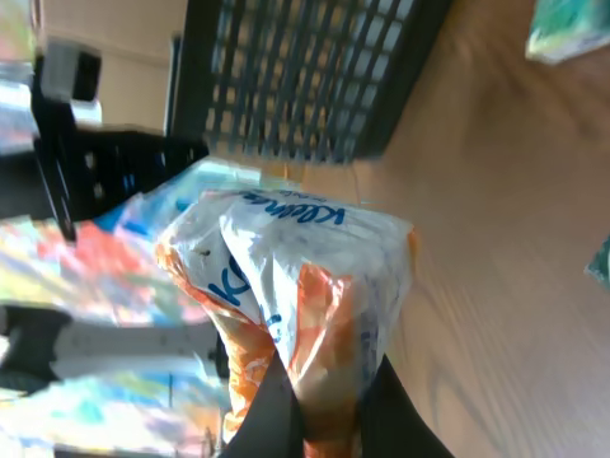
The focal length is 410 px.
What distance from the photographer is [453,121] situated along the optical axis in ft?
1.323

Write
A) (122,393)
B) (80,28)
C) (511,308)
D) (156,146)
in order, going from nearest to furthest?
1. (511,308)
2. (156,146)
3. (80,28)
4. (122,393)

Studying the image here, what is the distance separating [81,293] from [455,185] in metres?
1.166

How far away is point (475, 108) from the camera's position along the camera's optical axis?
368mm

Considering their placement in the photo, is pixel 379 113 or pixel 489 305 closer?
pixel 489 305

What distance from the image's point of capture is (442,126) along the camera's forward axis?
42.1 cm

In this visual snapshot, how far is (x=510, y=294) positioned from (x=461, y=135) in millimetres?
165

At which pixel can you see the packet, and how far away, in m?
[296, 286], 0.074 m

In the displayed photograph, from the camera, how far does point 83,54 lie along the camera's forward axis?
0.976 feet

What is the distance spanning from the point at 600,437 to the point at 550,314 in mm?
69

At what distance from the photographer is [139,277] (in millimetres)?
1200

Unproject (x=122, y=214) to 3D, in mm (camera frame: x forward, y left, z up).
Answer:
(1076, 470, 38)

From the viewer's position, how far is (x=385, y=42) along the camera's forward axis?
0.461 metres

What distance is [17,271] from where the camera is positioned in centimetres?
113.9

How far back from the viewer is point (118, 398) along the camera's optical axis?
159.8 centimetres

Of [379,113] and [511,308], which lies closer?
[511,308]

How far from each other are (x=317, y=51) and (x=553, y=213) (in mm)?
305

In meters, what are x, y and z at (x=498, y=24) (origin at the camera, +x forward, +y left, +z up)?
(0.357, -0.172, 0.181)
